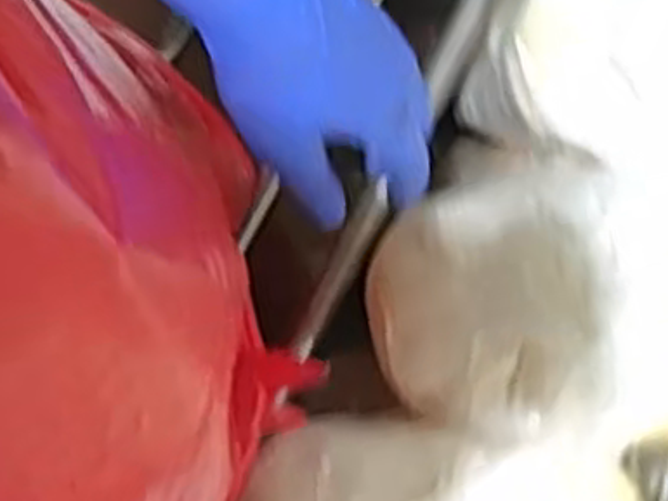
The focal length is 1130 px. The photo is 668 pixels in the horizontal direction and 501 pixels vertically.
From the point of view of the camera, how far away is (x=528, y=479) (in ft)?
2.084

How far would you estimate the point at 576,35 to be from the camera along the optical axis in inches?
26.33

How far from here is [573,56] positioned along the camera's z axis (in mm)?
661

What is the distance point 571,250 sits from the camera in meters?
0.616

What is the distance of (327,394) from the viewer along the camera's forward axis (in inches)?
28.48

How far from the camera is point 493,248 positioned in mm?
638

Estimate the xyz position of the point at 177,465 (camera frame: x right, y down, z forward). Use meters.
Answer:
(-0.049, 0.069, 0.376)

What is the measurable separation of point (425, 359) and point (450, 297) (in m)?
0.040

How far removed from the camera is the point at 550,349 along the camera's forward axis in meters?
0.614

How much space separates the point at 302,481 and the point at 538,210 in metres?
0.199

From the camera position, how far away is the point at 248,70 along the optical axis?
467 mm

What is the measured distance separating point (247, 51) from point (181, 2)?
33 mm

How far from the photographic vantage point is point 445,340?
0.648m

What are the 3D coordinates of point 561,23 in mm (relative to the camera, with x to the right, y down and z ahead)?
(137, -137, 666)

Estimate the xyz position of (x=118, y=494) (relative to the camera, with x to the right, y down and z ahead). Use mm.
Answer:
(-61, 71, 341)
